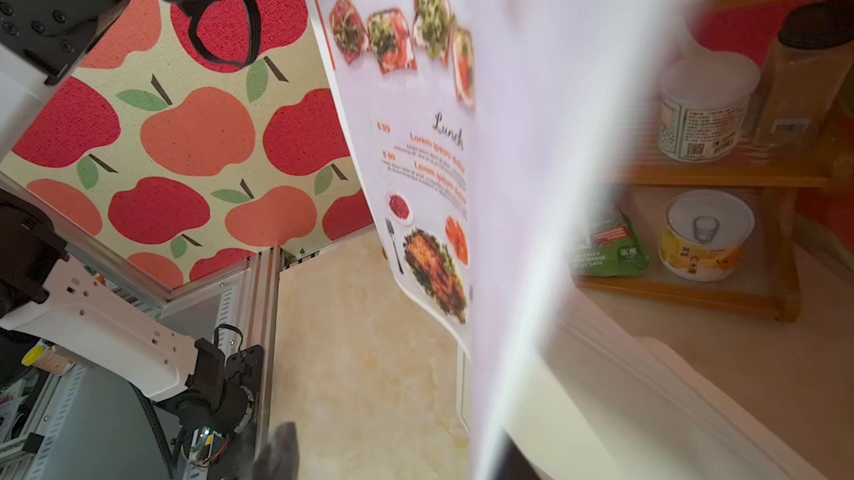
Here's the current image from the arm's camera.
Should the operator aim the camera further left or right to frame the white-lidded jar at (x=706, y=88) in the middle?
right
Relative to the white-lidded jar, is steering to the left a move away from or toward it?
away from
